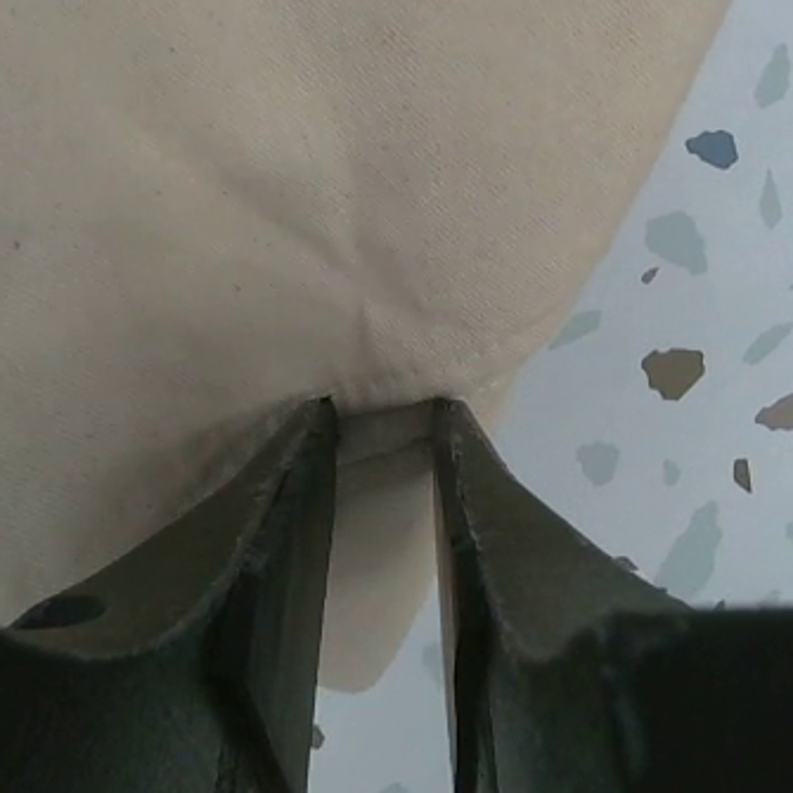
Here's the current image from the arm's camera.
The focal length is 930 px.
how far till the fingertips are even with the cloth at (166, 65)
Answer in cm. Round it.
2 cm.
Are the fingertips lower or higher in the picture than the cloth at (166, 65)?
Lower.
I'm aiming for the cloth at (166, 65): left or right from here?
Left.
